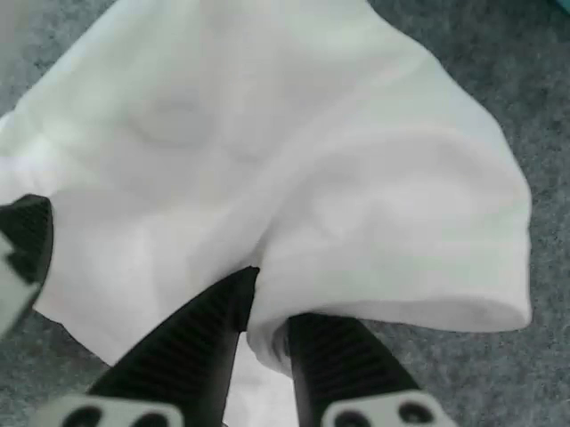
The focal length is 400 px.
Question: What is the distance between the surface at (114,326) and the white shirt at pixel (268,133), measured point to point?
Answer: About 3.6 inches.

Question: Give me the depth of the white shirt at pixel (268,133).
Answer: About 5.3 inches.

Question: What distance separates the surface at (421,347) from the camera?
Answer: About 7.7 inches.

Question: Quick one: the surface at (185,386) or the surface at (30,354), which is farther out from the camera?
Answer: The surface at (30,354).

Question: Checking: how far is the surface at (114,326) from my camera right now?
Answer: About 6.0 inches.

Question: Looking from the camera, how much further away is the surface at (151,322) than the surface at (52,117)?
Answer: About 0.8 inches.

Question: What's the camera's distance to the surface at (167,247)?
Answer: About 5.7 inches.

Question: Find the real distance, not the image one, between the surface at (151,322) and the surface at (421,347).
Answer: About 5.0 inches.

